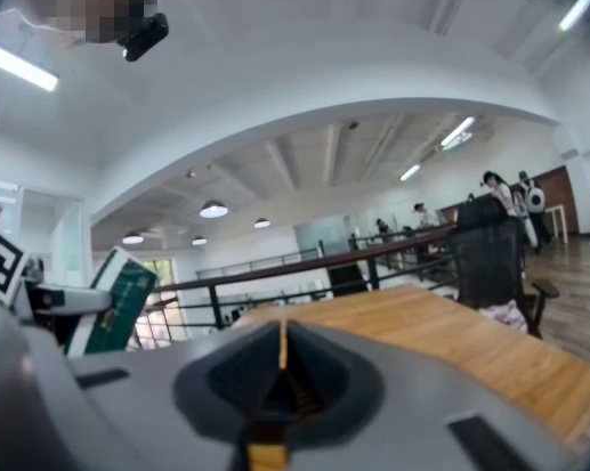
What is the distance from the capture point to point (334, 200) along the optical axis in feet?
20.35

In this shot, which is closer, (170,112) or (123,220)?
(170,112)

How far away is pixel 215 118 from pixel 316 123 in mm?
959

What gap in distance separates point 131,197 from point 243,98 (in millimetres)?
1830

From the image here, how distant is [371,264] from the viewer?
3.773 ft

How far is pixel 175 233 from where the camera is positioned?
5.01 metres

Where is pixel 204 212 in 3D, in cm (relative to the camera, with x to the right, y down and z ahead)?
(-176.4, -45.6, 309.4)

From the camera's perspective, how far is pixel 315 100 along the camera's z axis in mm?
1227

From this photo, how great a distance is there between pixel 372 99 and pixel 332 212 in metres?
5.07

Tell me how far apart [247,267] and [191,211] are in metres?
3.07

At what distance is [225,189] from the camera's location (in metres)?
5.46

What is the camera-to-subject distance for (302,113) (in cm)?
123.2

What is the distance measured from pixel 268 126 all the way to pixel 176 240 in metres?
5.49

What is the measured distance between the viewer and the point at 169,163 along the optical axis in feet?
4.53

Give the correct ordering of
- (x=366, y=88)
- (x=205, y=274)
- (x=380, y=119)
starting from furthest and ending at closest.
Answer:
1. (x=205, y=274)
2. (x=380, y=119)
3. (x=366, y=88)

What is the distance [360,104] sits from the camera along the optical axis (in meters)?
1.20

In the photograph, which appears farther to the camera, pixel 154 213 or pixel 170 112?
pixel 154 213

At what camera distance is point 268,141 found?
12.133 feet

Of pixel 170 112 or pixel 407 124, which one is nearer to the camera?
pixel 170 112

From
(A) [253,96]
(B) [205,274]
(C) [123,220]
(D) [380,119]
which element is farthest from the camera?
(B) [205,274]

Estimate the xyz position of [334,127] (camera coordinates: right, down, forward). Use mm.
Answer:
(893, -2366, 3376)

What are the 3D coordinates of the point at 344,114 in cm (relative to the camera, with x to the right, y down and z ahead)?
(43.9, -105.5, 130.5)

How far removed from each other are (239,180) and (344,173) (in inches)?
143.88
